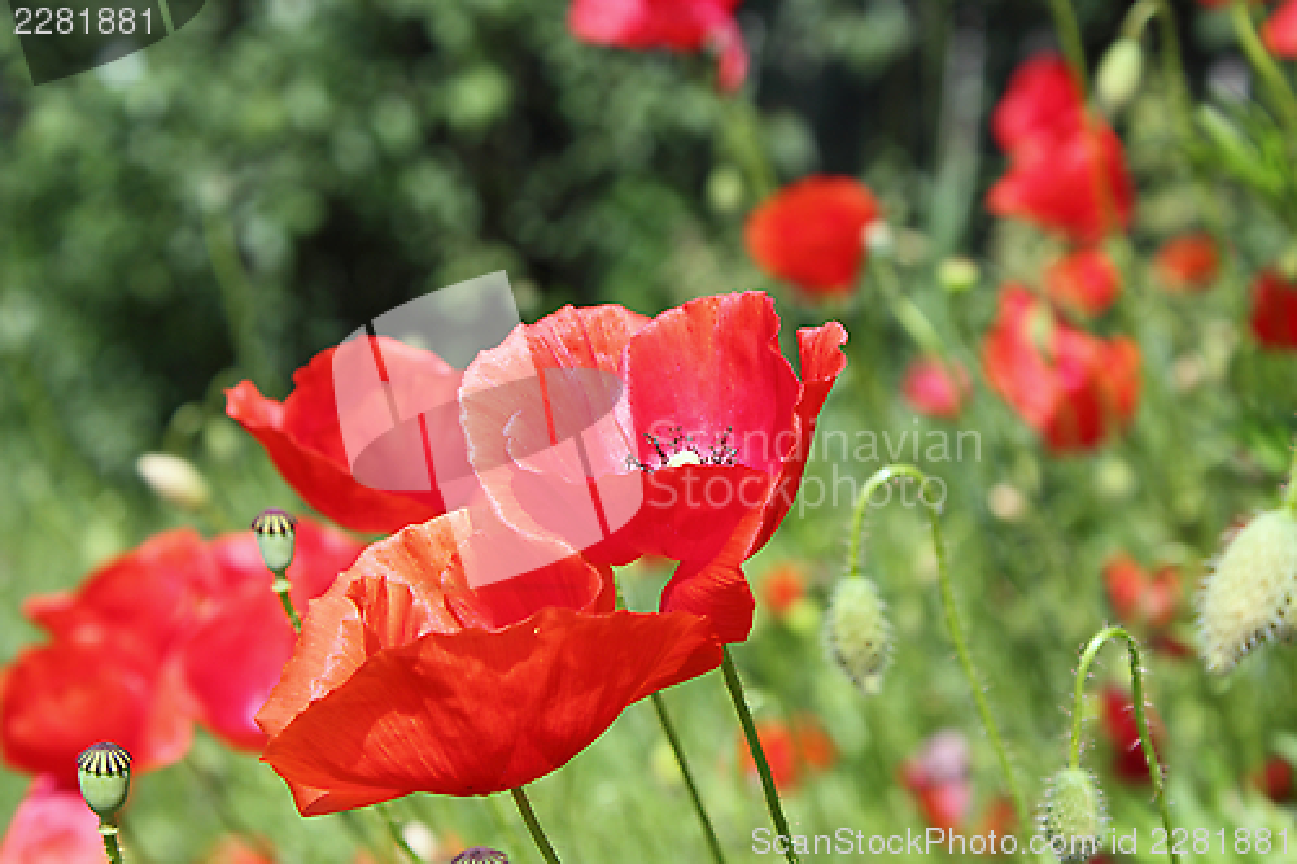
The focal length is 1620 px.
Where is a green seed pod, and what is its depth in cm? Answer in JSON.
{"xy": [859, 634], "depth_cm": 30.3}
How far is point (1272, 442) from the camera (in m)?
0.393
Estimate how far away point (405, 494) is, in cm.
27.1
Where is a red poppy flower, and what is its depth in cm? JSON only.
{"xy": [460, 670], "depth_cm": 21.2}
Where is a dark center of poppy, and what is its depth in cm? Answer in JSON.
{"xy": [686, 450], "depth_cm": 26.3}
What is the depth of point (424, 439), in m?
0.277
